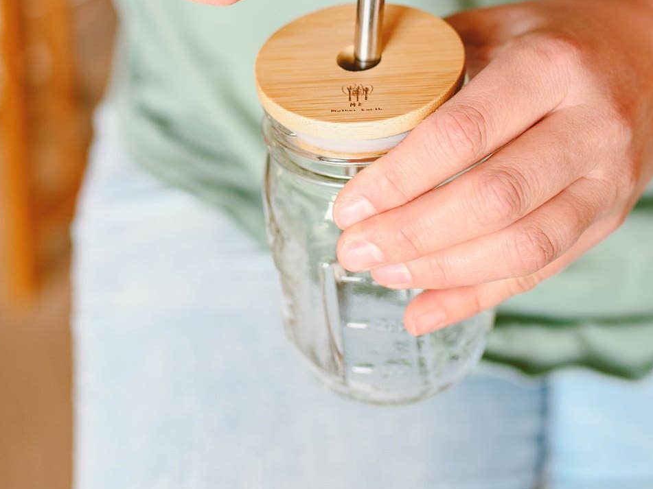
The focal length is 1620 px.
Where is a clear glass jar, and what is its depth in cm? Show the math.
Location: (342, 297)
Edges: (264, 117), (416, 401)
Size in the image = √((416 − 264)² + (401 − 117)²) = 322 px
Physical size ≈ 12.4 cm
Depth = focal length × physical size ÷ size in the image = 1620 × 12.4 ÷ 322 = 62.4 cm
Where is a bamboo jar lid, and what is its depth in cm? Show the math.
Location: (358, 94)
Edges: (257, 88), (463, 62)
Size in the image = √((463 − 257)² + (88 − 62)²) = 208 px
Physical size ≈ 6.9 cm
Depth = focal length × physical size ÷ size in the image = 1620 × 6.9 ÷ 208 = 53.7 cm
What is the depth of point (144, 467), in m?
0.693
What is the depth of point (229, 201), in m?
0.765
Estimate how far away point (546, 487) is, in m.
0.774
